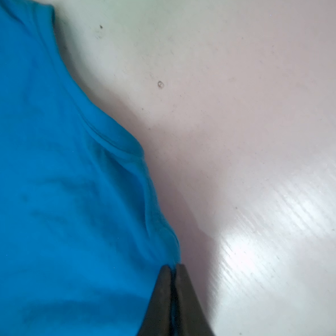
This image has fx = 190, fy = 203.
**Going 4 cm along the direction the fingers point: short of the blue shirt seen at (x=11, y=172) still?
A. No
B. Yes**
B. Yes

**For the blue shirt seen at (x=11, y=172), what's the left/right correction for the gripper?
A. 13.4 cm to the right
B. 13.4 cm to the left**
B. 13.4 cm to the left

